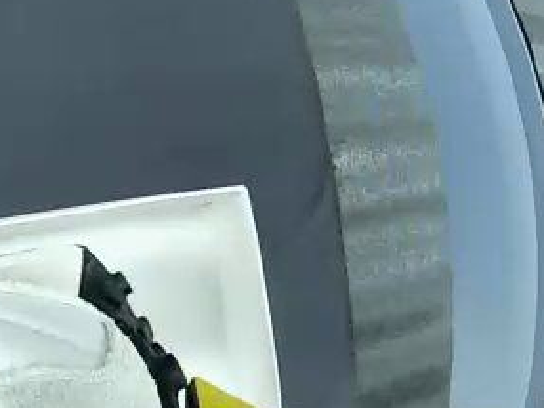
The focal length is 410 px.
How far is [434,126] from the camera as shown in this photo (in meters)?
0.399

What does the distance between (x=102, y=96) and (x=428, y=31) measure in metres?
0.604

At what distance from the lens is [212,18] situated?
0.342m

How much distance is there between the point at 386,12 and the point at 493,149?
0.316 meters

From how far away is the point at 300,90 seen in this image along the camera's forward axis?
357mm

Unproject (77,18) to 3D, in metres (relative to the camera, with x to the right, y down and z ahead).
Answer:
(-0.166, -0.175, 0.310)

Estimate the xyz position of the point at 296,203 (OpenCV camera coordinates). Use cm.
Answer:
(2.2, -0.1, 34.9)

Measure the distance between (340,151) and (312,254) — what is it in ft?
0.314

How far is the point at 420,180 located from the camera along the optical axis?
389 mm

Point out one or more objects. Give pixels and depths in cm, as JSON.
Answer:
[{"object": "shoebox", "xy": [205, 256], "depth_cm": 32.3}]

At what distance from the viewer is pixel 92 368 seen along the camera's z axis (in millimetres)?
72

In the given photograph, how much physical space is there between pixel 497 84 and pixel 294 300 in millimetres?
480

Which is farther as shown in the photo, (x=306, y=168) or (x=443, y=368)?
(x=443, y=368)

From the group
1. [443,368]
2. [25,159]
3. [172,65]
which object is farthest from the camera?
[443,368]

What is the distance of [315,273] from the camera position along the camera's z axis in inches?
13.88

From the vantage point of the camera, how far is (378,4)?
0.393 metres

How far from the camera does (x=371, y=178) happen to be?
1.221ft

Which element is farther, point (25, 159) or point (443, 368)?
point (443, 368)
